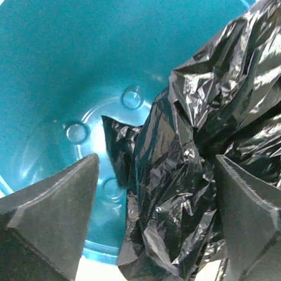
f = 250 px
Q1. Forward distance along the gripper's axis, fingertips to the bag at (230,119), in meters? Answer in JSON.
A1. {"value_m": 0.009}

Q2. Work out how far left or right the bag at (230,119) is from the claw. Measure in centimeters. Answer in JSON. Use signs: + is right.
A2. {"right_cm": 4.0}

